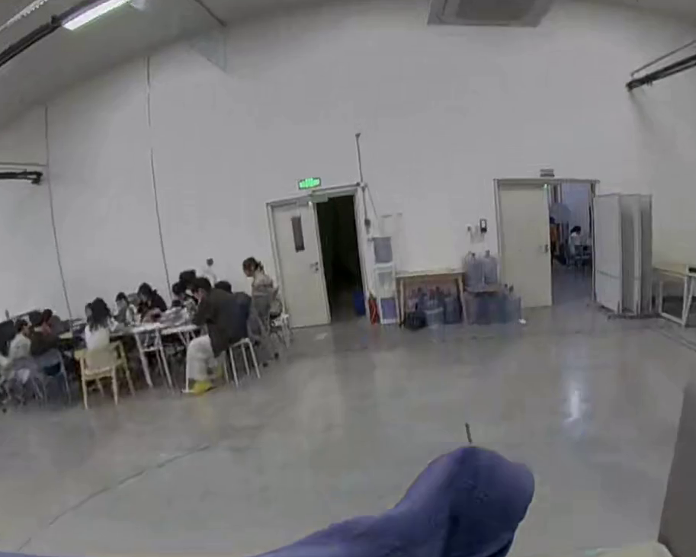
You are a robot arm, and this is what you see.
* **pixel 632,118 distance from pixel 474,396 (m):** 5.84
* **pixel 632,118 distance from viewpoint (m):** 5.98
* **pixel 147,111 depth estimate (m):** 6.89
* **pixel 572,438 depth (from camera) (m):** 2.39
* **pixel 181,429 z-depth (m):** 3.54
* **range pixel 240,253 to pixel 181,429 (m):** 3.88
* **measured depth of pixel 332,240 (m):** 7.27
